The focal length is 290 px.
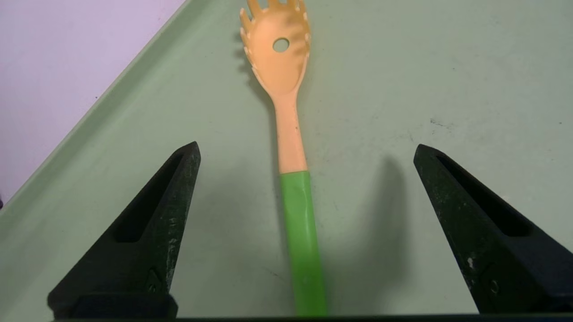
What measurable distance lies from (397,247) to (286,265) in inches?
2.16

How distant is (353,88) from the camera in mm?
154

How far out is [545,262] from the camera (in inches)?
2.64

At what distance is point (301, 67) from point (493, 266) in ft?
0.387

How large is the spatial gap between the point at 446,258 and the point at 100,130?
0.678 ft

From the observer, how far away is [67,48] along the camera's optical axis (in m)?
0.205

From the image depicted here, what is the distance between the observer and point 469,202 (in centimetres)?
8.6

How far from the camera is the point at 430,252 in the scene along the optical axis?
0.133 metres

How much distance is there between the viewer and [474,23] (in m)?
0.147

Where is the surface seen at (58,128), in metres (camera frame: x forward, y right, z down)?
(0.193, -0.153, -0.023)

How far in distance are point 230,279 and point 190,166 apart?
0.239 ft

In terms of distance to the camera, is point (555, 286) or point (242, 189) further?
point (242, 189)

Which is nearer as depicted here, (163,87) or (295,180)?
(295,180)

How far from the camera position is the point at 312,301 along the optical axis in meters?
0.129

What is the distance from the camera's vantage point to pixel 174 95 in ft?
0.576

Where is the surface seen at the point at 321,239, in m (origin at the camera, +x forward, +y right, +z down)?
(0.143, 0.017, 0.038)

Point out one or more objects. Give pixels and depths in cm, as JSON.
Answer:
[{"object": "green tray", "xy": [447, 67], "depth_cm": 14.6}, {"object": "pasta spoon", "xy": [291, 147], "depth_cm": 14.2}]

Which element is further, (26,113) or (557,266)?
(26,113)
